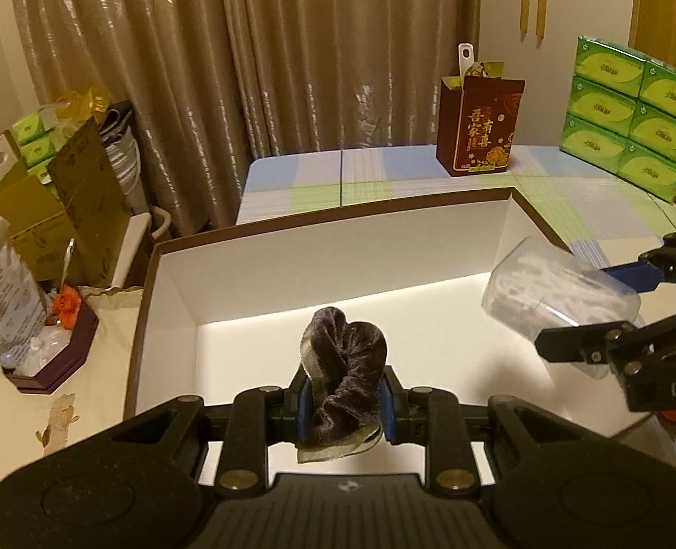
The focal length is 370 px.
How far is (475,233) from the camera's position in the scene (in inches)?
14.08

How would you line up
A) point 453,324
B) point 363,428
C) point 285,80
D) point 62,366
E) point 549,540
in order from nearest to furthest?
point 549,540 → point 363,428 → point 453,324 → point 62,366 → point 285,80

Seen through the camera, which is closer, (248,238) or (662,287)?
(248,238)

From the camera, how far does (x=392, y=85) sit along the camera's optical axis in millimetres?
1337

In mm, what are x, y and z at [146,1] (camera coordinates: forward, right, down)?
(977, -736, -1041)

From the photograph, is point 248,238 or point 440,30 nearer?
point 248,238

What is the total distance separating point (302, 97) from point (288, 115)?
10.2cm

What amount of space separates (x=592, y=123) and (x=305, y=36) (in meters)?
1.035

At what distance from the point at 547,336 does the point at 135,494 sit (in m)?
0.177

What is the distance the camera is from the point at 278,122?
1388 millimetres

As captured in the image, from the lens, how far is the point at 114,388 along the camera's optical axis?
633mm

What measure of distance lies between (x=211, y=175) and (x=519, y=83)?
1.310 metres

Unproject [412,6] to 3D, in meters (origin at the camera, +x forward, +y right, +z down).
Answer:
(1.095, 0.270, -0.999)

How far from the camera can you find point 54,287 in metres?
0.788

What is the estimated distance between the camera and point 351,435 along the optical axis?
0.420ft

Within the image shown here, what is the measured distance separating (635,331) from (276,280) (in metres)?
0.301

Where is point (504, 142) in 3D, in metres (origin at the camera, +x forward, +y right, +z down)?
(0.517, 0.261, -0.210)

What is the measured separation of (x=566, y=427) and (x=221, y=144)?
4.983 ft

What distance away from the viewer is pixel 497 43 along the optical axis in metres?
1.014

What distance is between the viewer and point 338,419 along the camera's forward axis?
127 mm

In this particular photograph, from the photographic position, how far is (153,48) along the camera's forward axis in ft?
3.660

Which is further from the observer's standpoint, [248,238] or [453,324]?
[453,324]

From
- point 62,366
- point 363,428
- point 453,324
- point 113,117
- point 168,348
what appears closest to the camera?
point 363,428
